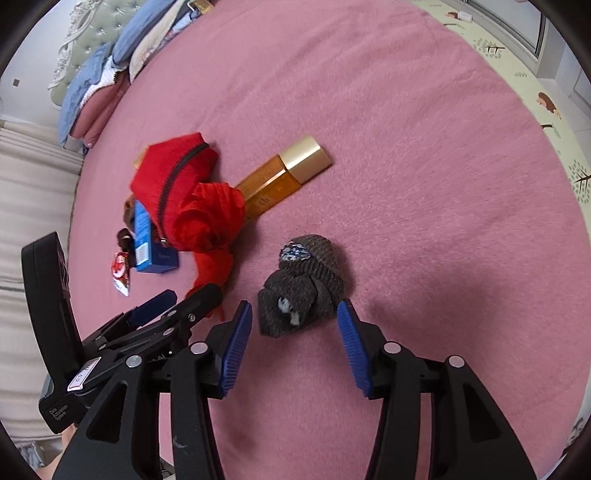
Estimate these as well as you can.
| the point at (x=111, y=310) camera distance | 0.39 m |
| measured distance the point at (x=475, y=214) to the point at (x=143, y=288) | 0.44 m |
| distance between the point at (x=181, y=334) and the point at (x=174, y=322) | 0.01 m |
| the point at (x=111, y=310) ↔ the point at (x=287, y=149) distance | 0.53 m |
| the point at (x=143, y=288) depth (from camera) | 0.31 m |
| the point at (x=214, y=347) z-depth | 0.08 m |
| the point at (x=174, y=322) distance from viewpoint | 0.12 m |
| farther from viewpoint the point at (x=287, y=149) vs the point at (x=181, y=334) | the point at (x=287, y=149) |
